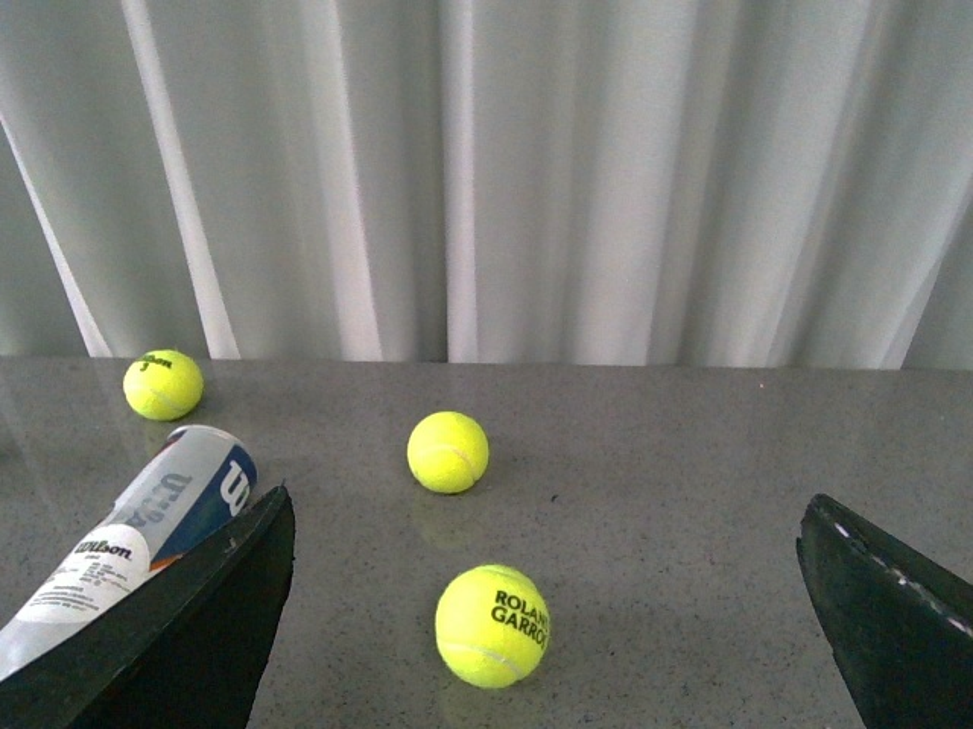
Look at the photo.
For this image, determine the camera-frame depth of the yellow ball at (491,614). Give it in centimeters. Approximately 33.3 cm.
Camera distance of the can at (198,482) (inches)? Approximately 16.6 in.
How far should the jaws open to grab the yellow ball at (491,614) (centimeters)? Approximately 6.6 cm.
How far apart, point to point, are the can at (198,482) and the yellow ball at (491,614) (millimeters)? Approximately 231 mm.
